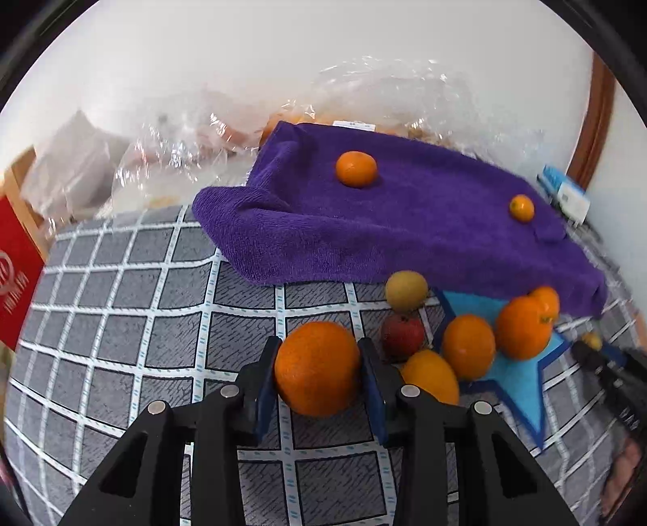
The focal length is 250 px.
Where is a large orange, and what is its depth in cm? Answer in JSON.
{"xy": [317, 367], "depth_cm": 8.5}
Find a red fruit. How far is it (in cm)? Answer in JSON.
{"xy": [402, 335], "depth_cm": 11.5}
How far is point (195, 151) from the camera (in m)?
0.21
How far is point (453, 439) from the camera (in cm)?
6.0
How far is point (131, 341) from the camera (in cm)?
11.6
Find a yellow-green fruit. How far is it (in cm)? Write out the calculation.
Position in the image: (406, 289)
Edge pixels: (398, 271), (414, 310)
Apparent span = √((414 - 398)² + (310 - 271)²) = 42 px
Real span ≈ 2.4 cm
Distance = focal length · real span / apparent span = 250 · 2.4 / 42 = 14.3 cm
